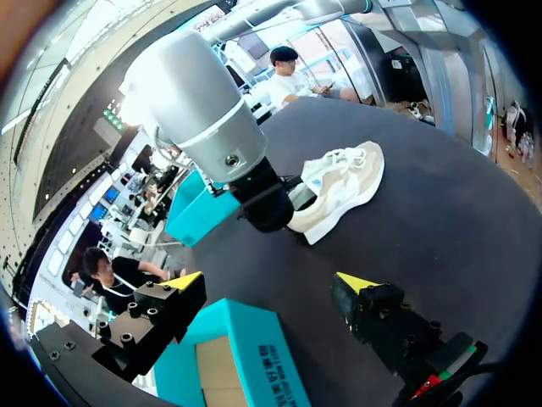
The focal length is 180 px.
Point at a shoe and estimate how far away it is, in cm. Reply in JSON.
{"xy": [343, 181], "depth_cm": 32.3}
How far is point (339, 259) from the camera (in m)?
0.325
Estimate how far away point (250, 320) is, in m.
0.251
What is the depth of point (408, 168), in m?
0.325
